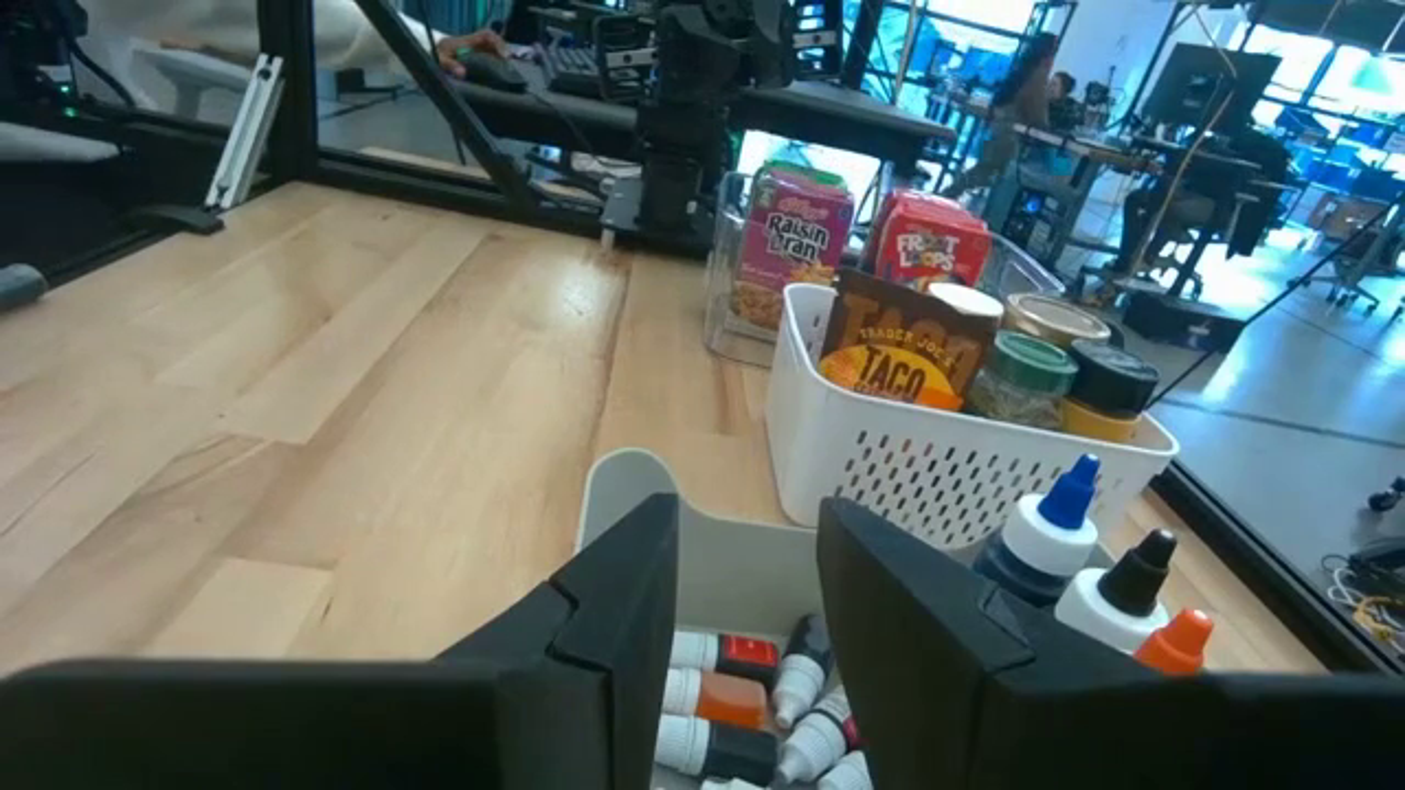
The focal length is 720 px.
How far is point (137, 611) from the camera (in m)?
0.25
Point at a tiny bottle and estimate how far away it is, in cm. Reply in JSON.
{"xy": [1037, 551], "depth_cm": 23.4}
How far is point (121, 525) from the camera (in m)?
0.28
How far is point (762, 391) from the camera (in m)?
0.50
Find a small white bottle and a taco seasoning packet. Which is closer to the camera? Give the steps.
Small white bottle: at (1109, 606), depth ≈ 20.6 cm
Taco seasoning packet: at (905, 343), depth ≈ 35.5 cm
Compare the depths: 20.6 < 35.5
Answer: small white bottle
